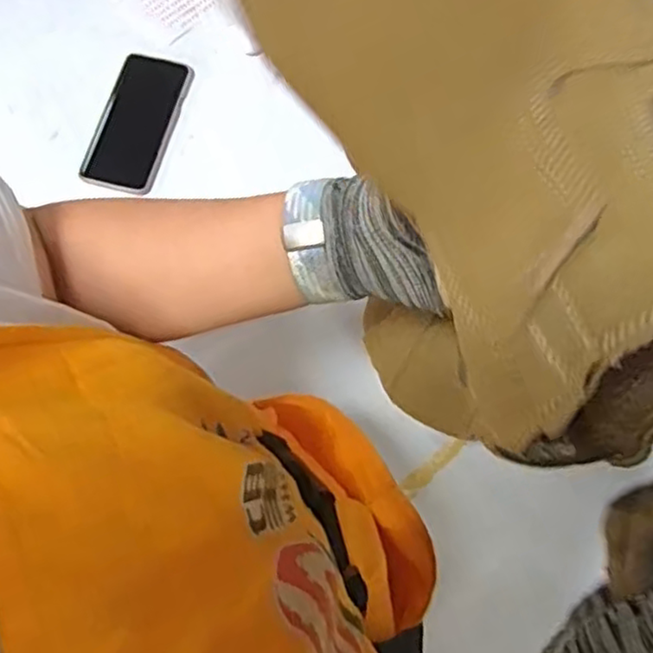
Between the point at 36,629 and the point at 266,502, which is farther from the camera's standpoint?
the point at 266,502

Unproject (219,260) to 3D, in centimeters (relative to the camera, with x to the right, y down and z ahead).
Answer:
(-5.7, -3.6, 37.3)

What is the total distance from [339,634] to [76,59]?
72.6cm

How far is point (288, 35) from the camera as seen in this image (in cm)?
27.2

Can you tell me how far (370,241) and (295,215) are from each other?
50 millimetres

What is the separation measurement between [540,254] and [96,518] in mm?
176

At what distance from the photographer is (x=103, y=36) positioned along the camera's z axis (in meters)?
0.812

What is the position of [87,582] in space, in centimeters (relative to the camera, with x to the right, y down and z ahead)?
(-7.7, 8.3, 23.6)

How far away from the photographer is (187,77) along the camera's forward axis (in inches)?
30.69

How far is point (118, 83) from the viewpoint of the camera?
0.784 meters

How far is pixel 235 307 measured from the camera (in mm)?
387

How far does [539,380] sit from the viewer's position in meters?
0.188

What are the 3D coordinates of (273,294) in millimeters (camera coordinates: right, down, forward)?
(-28, -18, 378)

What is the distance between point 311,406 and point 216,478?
0.225 m

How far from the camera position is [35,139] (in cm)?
77.8

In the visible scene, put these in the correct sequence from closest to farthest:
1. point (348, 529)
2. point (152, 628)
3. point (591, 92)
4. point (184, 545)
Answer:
point (591, 92) < point (152, 628) < point (184, 545) < point (348, 529)

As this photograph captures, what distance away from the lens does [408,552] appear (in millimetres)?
493

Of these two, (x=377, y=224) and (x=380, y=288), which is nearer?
(x=377, y=224)

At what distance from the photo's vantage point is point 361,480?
53.1cm

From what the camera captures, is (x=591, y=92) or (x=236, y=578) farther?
(x=236, y=578)

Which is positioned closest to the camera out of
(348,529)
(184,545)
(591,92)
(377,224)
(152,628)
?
(591,92)

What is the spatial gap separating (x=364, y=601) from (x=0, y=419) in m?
0.261

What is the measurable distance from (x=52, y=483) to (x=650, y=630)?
0.623ft
